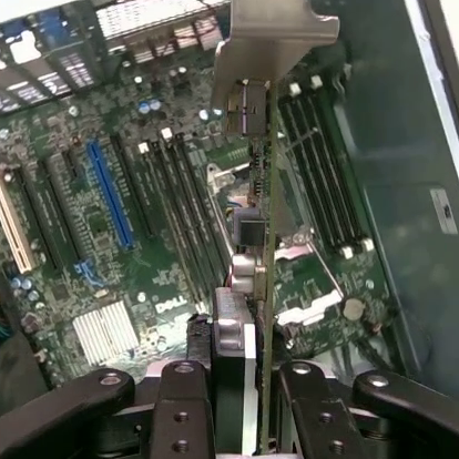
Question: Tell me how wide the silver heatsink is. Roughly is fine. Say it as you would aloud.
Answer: four centimetres

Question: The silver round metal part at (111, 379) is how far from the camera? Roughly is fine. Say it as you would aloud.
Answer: ten centimetres

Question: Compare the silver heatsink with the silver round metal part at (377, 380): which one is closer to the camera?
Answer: the silver round metal part

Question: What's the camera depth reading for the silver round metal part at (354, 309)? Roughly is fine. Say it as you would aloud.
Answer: thirty-nine centimetres

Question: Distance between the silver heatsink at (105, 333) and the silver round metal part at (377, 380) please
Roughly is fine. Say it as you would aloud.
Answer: thirty centimetres

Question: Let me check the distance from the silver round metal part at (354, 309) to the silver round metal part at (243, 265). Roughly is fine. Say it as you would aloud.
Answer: twenty-eight centimetres

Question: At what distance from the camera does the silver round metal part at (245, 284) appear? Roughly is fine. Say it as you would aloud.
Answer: fifteen centimetres

